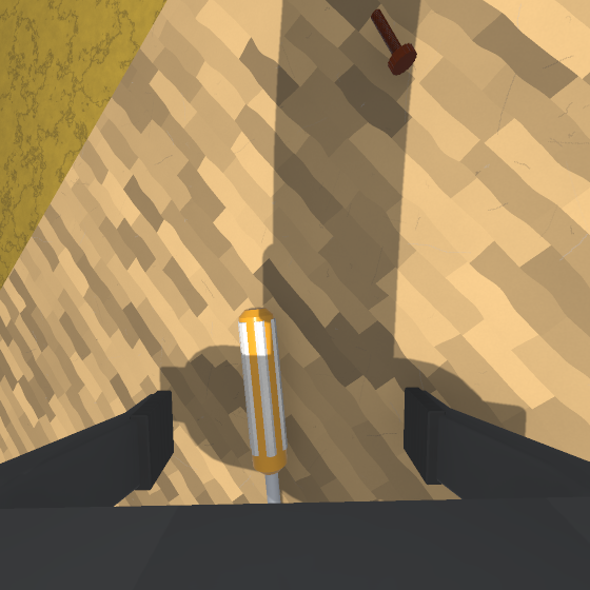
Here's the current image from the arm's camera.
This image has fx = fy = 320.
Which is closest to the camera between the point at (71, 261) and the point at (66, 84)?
The point at (71, 261).
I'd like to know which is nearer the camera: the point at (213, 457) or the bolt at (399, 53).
The bolt at (399, 53).
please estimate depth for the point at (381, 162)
124 mm.
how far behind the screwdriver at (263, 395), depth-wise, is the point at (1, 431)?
110 mm.
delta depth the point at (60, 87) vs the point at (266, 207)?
1202 mm.
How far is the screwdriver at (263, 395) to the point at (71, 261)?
157 mm.
